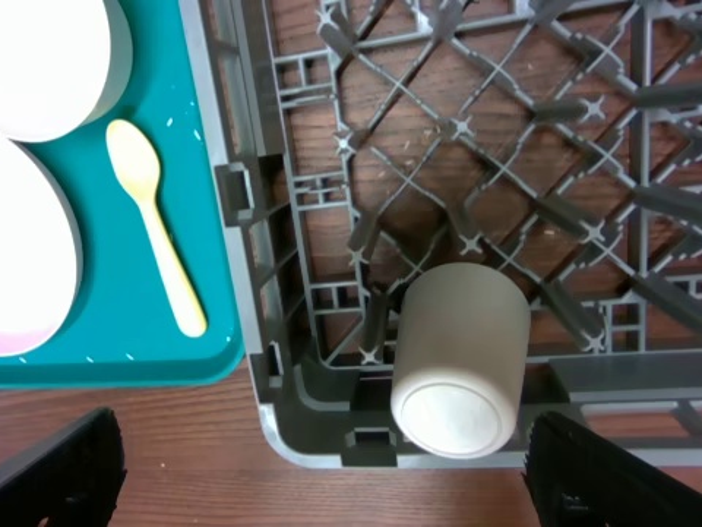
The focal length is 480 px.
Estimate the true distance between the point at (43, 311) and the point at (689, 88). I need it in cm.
43.4 cm
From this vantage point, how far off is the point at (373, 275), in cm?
32.1 cm
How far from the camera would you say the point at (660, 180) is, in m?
0.276 m
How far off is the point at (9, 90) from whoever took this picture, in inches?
11.2 in
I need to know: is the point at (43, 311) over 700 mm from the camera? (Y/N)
N
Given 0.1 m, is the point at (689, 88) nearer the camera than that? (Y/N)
N
